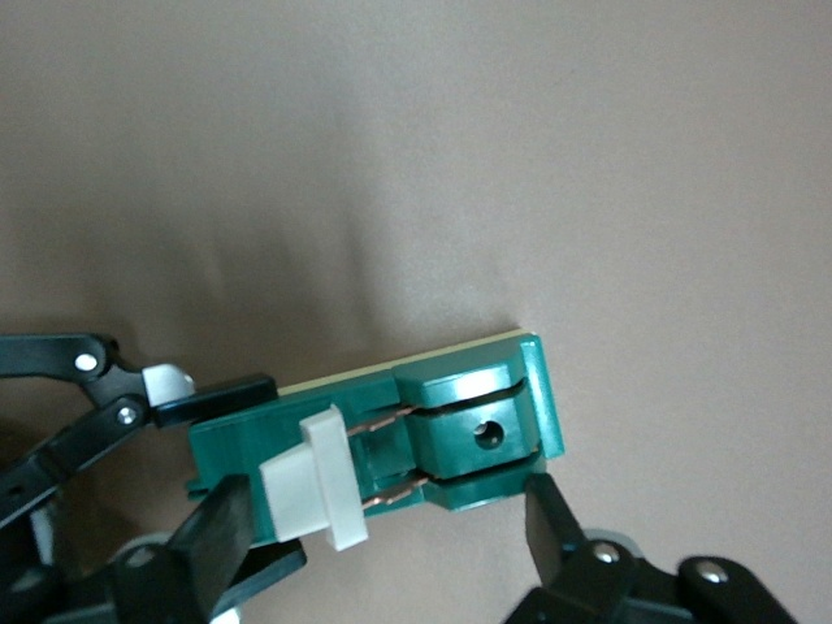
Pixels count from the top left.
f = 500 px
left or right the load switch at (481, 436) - right
